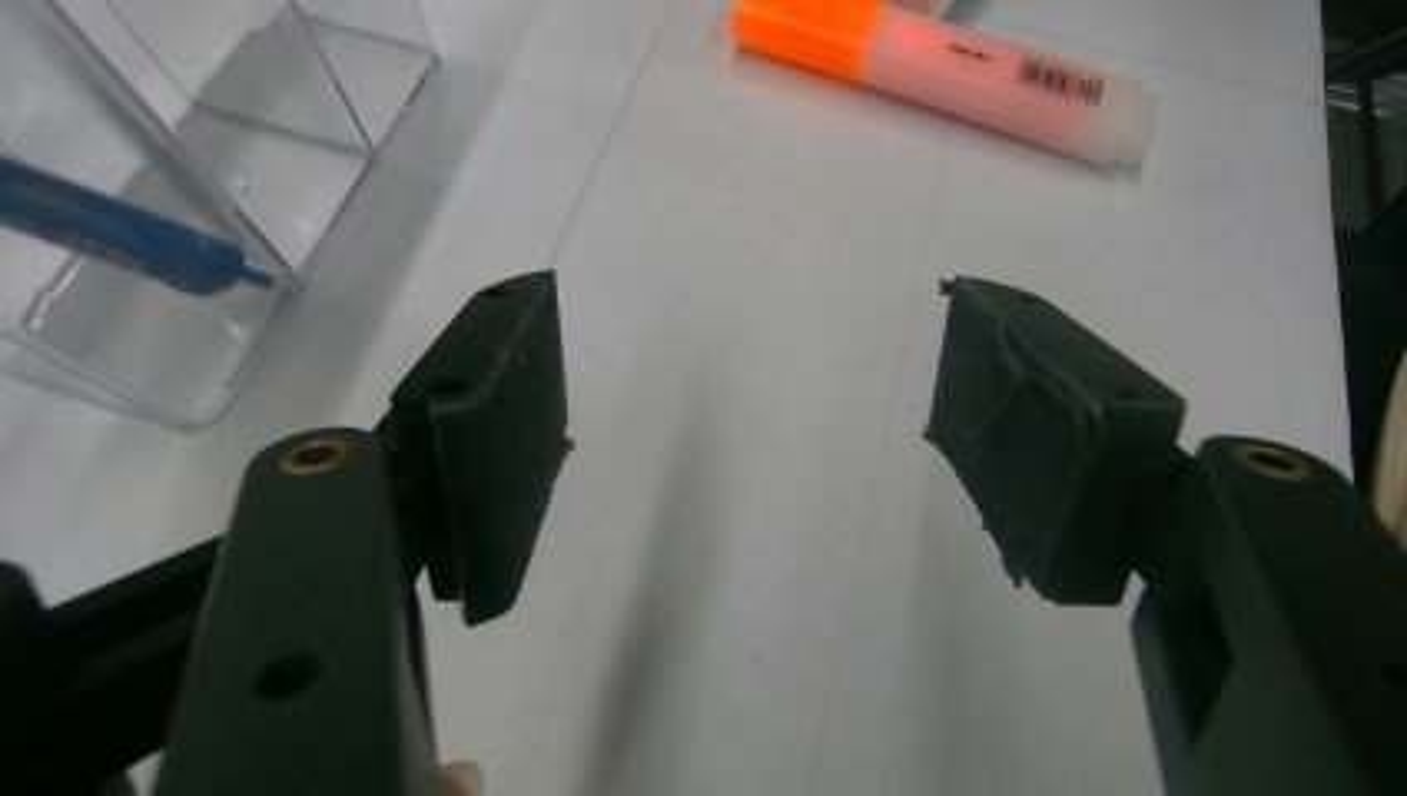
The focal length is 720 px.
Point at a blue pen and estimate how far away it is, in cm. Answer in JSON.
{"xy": [64, 213], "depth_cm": 12.0}
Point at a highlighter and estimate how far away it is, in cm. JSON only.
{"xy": [1017, 91], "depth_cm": 19.3}
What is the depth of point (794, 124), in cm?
20.5
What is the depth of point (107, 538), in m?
0.154
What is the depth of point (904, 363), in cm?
17.6
